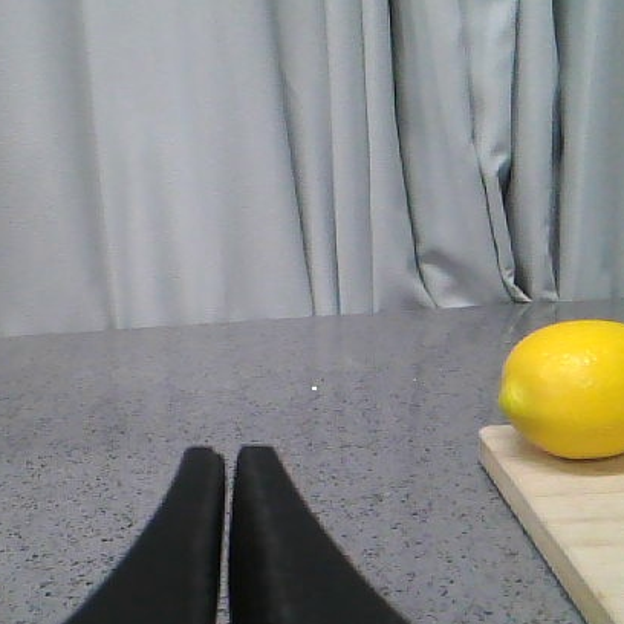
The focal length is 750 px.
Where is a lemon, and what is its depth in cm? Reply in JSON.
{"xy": [591, 386], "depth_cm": 33.3}
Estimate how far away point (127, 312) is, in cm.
74.7
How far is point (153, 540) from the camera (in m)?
0.085
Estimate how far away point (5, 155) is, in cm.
70.1
